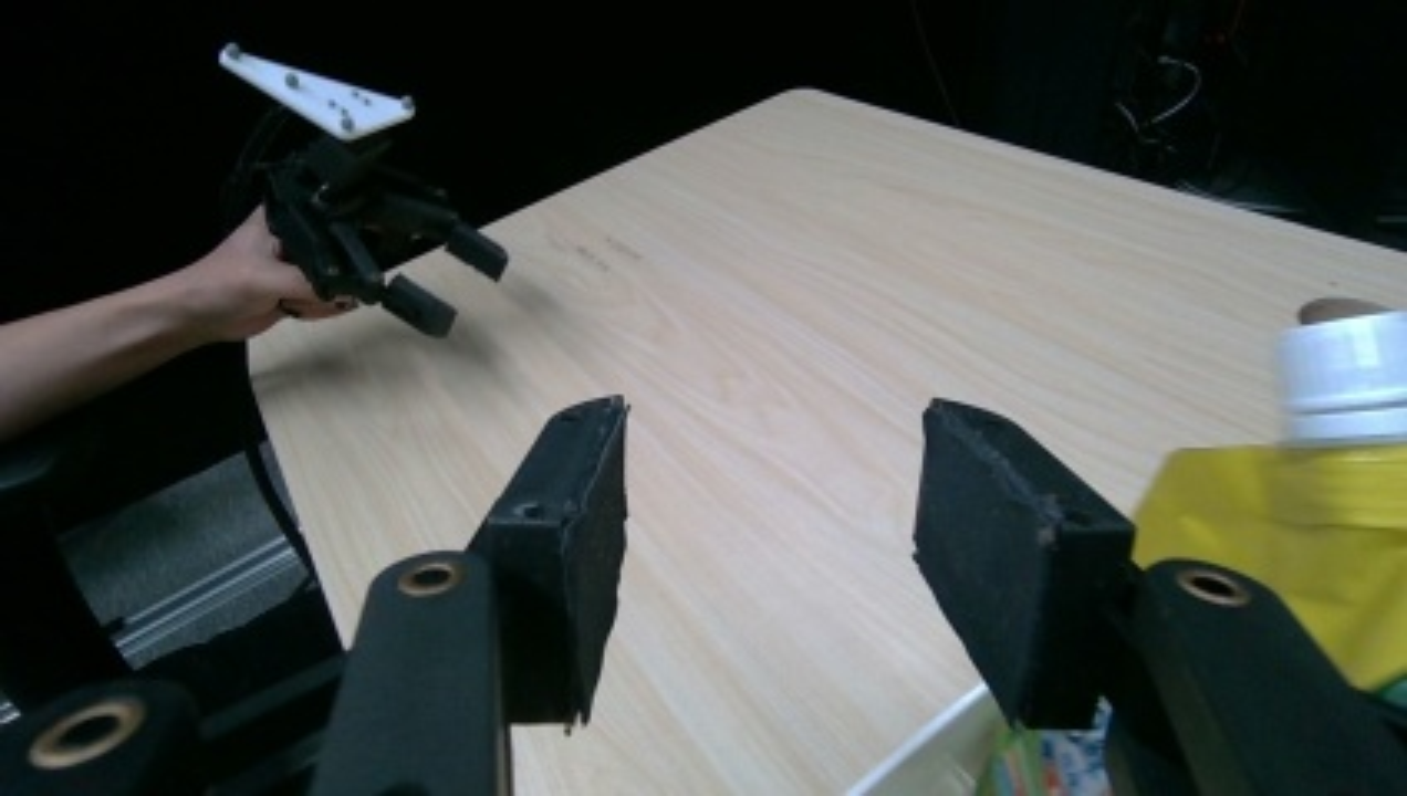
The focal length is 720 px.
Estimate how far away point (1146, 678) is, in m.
0.066
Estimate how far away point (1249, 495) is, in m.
0.142
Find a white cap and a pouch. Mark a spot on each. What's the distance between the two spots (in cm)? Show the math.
White cap: pixel (1352, 379), depth ≈ 12.0 cm
Pouch: pixel (1279, 535), depth ≈ 13.6 cm
Difference across the image ≈ 2.9 cm
Depth difference = 13.6 − 12.0 = 1.6 cm
Total distance = √(difference across the image² + depth difference²) = √(2.9² + 1.6²) = 3.3 cm
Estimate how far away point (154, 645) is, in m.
1.194
